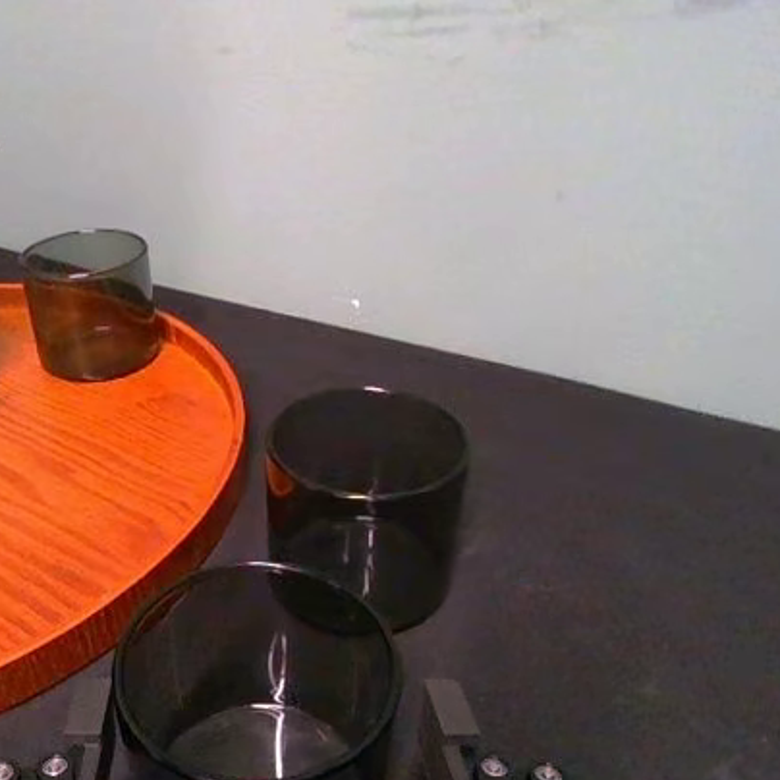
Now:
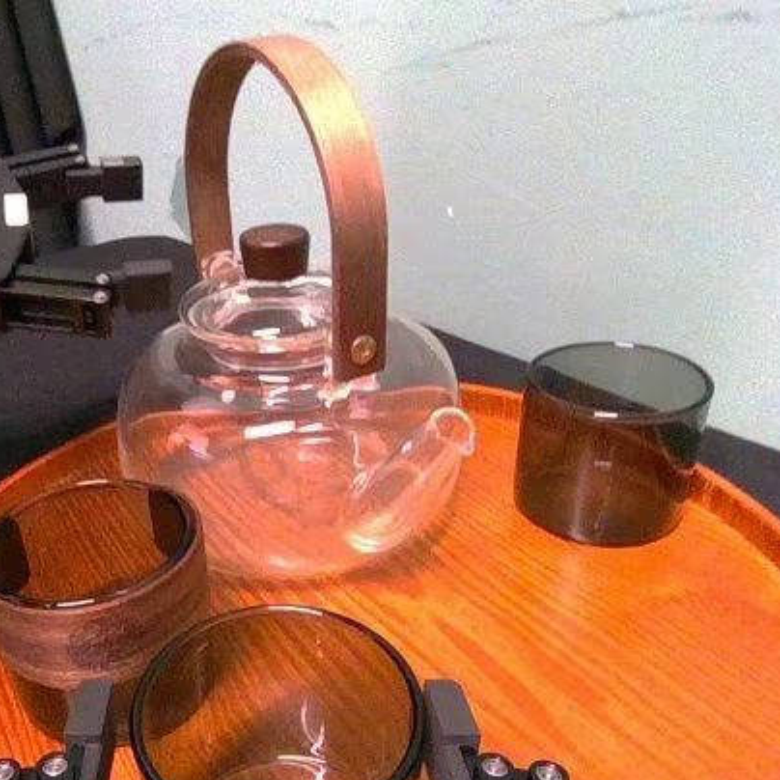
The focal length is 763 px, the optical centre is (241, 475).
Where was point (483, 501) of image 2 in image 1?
[16, 366]
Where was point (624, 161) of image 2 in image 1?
[106, 92]
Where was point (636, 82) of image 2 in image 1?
[97, 28]
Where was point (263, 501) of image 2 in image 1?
out of view
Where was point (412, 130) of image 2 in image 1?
out of view
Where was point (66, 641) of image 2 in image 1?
out of view
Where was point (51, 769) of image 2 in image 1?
on the gripper
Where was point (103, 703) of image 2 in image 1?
on the gripper
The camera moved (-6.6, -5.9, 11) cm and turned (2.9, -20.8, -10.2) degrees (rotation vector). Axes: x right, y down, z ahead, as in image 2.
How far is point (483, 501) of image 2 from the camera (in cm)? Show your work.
In image 1: (16, 366)
Lens distortion: small
Without the rotation = (16, 366) rotated by (-2.9, 20.8, 10.2) degrees = (317, 396)
Shift in x = 317 − 483 = -166 px
Pixels from centre = 317 − 241 = 76 px
Depth = (focal length × move right − pixels from centre × move ahead) / shift = (763 × (-6.6) − 76 × 11) / (-166) = (-5035.8 − 836) / (-166) = -5871.8 / (-166) = 35.4 cm
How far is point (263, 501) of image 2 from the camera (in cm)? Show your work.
In image 1: out of view, so can't triangulate
Depth by eye ≈ 28.6 cm
